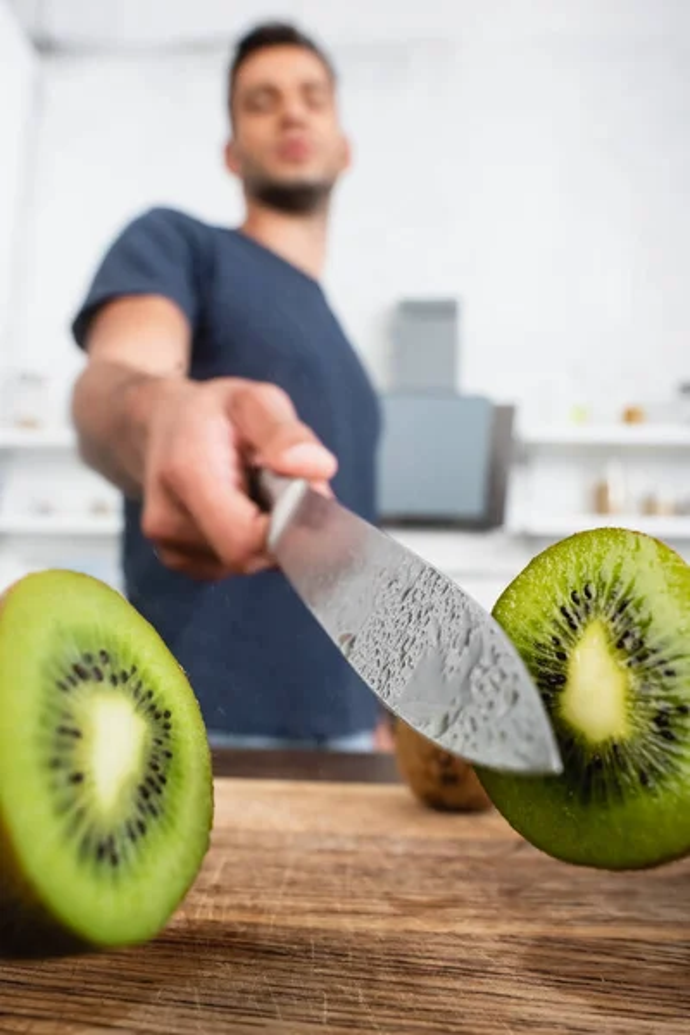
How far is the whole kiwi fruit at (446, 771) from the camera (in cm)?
54.8
